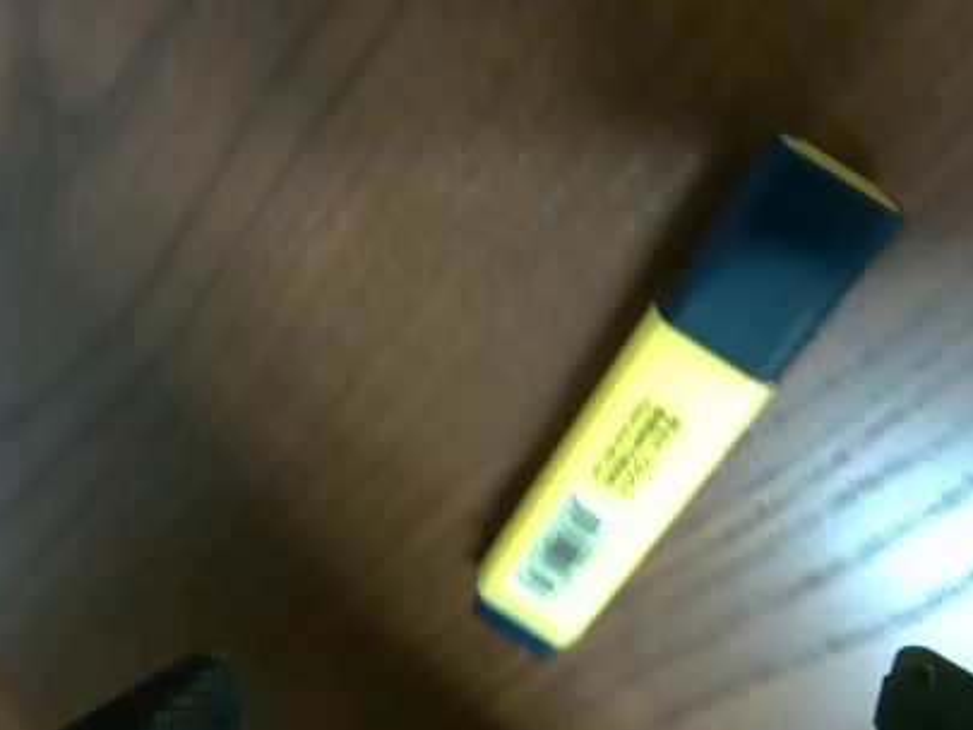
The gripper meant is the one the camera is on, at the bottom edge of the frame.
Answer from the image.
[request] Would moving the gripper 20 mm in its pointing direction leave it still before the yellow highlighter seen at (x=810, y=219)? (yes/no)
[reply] yes
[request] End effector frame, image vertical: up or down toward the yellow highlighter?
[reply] up
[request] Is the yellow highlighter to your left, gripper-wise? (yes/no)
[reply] no
